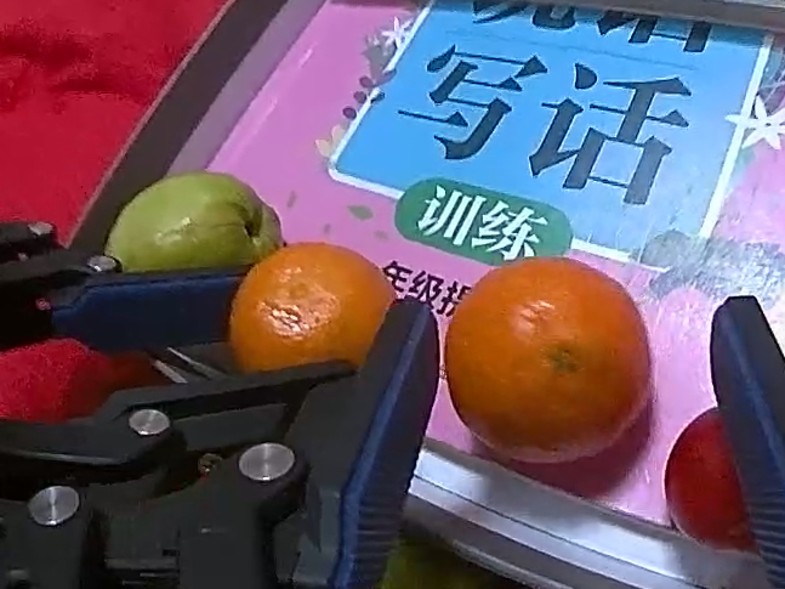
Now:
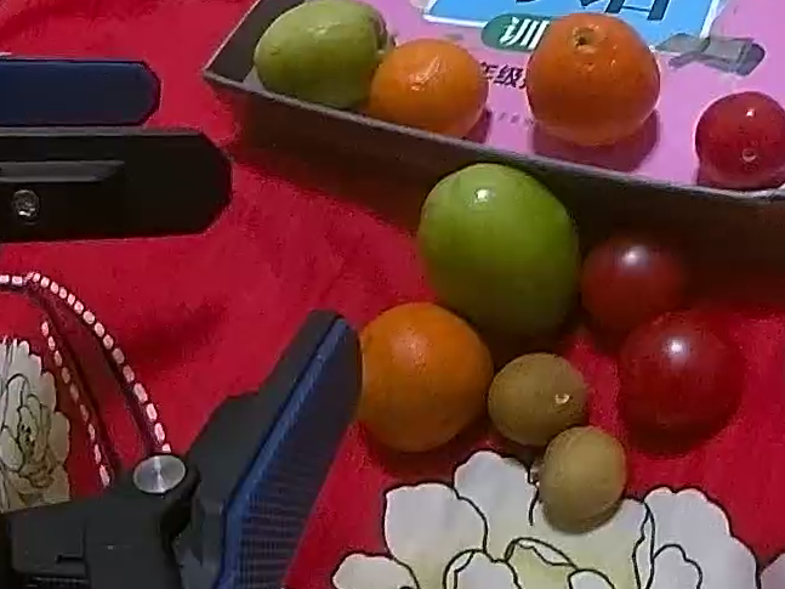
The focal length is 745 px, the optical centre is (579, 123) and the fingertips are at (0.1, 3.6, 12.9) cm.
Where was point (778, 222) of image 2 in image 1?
out of view
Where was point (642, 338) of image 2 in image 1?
out of view
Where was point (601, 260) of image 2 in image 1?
out of view
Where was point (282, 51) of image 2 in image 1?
[128, 262]
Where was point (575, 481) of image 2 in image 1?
out of view
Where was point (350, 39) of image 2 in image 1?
[211, 241]
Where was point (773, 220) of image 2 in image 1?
out of view
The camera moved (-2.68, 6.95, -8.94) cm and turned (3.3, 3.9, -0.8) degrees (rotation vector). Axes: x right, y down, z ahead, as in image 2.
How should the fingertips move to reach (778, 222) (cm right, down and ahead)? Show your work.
In image 1: out of view, so can't triangulate
Depth by eye ≈ 18.6 cm
Right of the camera = (x - centre x) · depth / focal length = (778 - 579) · 18.6 / 745 = 5.0 cm
Down from the camera = (y - centre y) · depth / focal length = (222 - 123) · 18.6 / 745 = 2.5 cm
From the fingertips = (right, down, depth) - fingertips = (5.0, 2.5, 18.6) - (0.1, 3.6, 12.9) = (4.9, -1.1, 5.7) cm
Between the fingers? no
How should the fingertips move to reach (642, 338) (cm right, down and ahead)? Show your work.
In image 1: out of view, so can't triangulate
Depth by eye ≈ 18.4 cm
Right of the camera ≈ 1.6 cm
Down from the camera ≈ 5.5 cm
From the fingertips = (right, down, depth) - fingertips = (1.6, 5.5, 18.4) - (0.1, 3.6, 12.9) = (1.5, 1.9, 5.5) cm
Between the fingers? no
